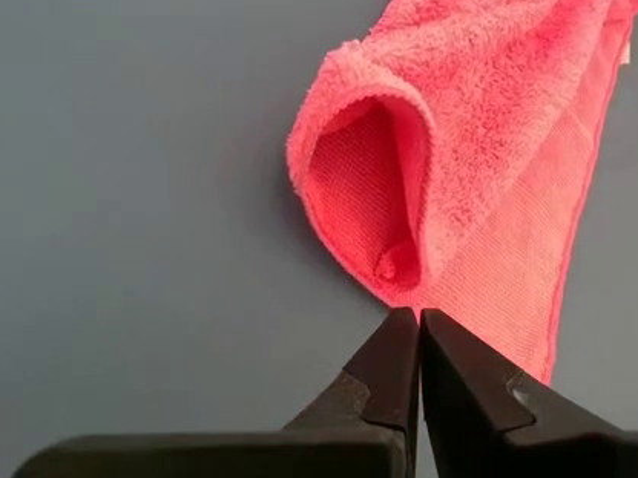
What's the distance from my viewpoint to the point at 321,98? 0.140 m.
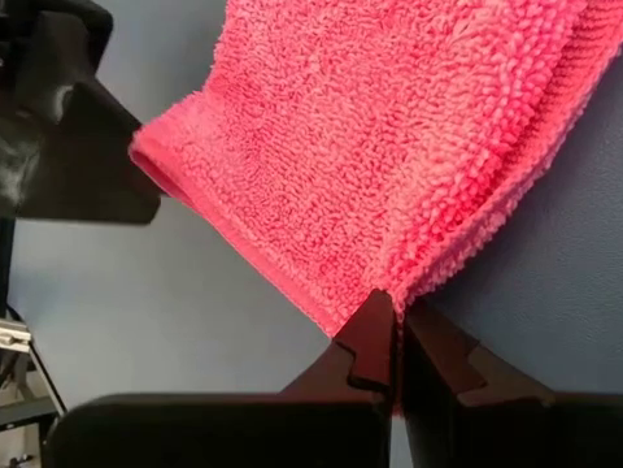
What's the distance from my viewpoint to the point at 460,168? 0.095 m.
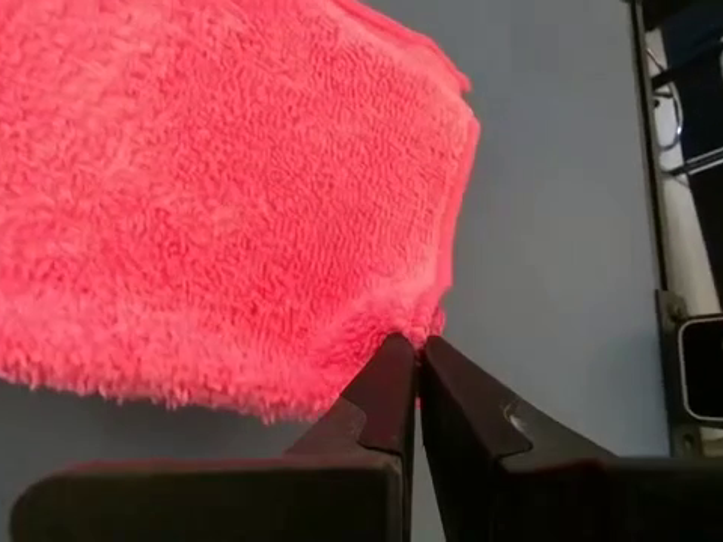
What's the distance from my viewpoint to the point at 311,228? 0.131 m.
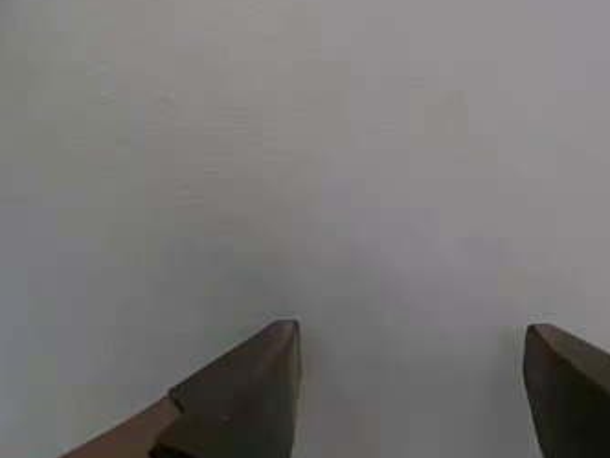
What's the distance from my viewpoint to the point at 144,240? 0.109 m.
